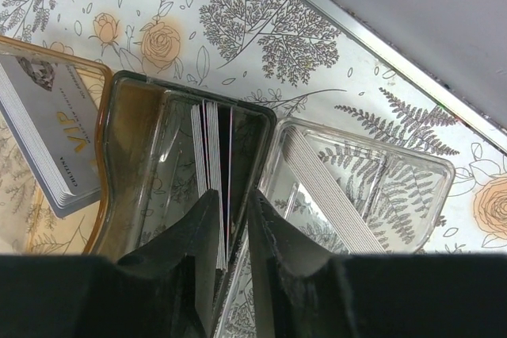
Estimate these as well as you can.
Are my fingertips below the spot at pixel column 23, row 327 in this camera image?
No.
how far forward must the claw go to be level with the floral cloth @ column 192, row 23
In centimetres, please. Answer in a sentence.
Along the tool axis, the floral cloth @ column 192, row 23 sits beyond the tool tip by 12 cm.
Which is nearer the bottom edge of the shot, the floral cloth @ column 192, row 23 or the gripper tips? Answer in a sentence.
The gripper tips are nearer the bottom of the shot than the floral cloth @ column 192, row 23.
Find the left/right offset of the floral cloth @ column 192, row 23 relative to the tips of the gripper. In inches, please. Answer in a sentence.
Centering the tool tip on the floral cloth @ column 192, row 23 calls for a sideways translation of 1 in to the left.
